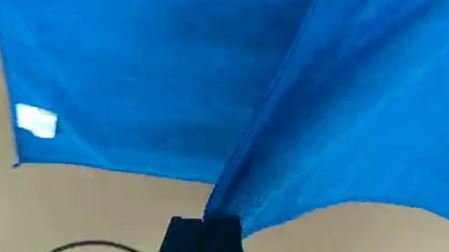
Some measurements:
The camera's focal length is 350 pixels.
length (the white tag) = 0.03m
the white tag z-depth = 0.30m
